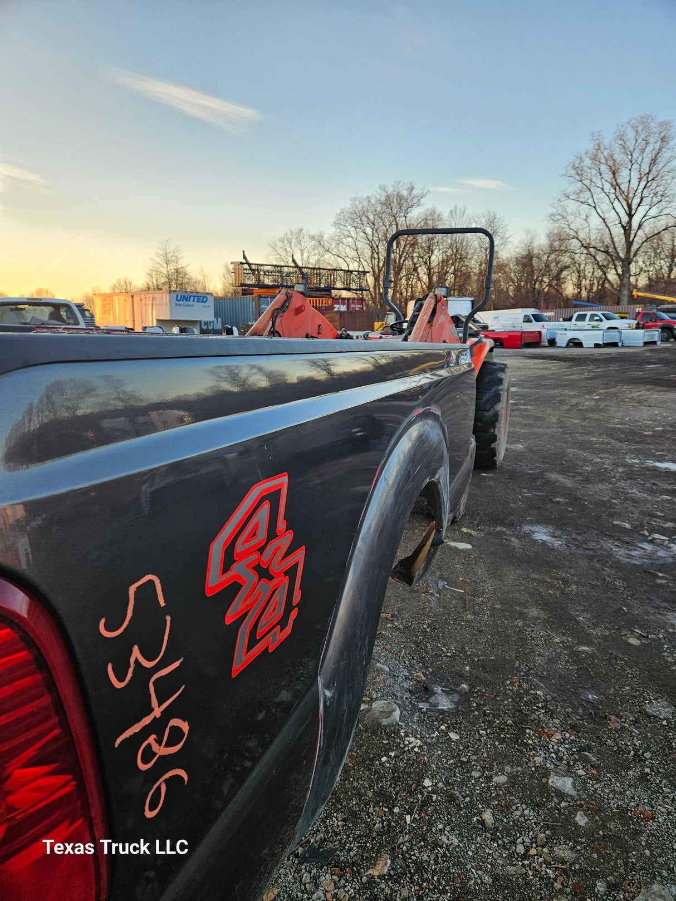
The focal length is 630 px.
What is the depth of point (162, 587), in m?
0.624
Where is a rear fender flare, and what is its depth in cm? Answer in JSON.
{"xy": [368, 589], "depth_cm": 108.7}
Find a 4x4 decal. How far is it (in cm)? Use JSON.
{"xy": [247, 564], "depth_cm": 72.6}
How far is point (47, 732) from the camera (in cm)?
53.6
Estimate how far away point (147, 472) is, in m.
0.622
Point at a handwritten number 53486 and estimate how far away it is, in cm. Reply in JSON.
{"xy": [156, 704], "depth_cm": 62.0}
